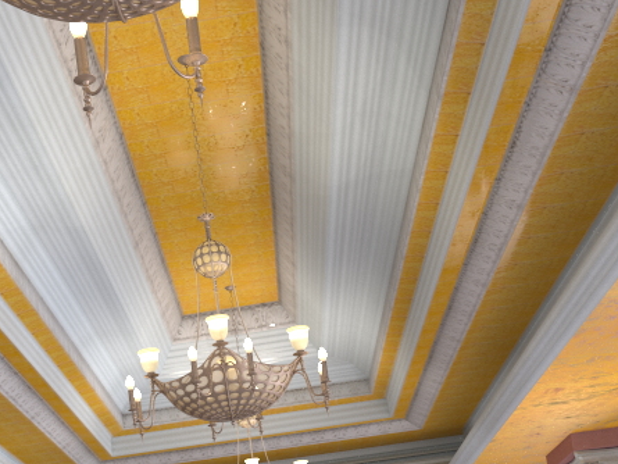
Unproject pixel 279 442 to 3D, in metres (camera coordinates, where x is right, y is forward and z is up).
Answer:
(-0.27, 11.87, -2.08)

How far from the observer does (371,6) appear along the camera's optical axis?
5.84 meters

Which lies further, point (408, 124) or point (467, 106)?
point (408, 124)

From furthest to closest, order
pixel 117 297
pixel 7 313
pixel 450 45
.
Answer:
1. pixel 117 297
2. pixel 7 313
3. pixel 450 45

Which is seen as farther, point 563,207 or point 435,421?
point 435,421

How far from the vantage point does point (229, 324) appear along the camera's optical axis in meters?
11.2

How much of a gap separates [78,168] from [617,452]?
5526 millimetres

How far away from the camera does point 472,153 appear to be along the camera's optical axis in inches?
246

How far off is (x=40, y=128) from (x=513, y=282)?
321 centimetres

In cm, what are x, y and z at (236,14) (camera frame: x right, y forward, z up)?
(-40, 663, 111)

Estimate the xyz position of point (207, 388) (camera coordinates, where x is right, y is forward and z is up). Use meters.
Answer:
(-0.50, 5.99, -0.77)

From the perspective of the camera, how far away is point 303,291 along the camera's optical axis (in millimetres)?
10105

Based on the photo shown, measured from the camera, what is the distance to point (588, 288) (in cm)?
652

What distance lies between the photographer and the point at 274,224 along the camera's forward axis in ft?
30.7

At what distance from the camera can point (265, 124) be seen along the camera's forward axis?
7.83 metres

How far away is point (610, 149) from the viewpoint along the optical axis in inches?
242

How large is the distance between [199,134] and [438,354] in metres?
2.91

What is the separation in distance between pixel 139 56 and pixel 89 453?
5.45 meters

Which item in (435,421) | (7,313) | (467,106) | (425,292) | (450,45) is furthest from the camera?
(435,421)

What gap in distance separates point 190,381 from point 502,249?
7.23 ft

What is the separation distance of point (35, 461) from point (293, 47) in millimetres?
5769

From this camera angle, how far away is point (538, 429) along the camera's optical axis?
985 centimetres

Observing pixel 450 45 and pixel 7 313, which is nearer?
pixel 450 45
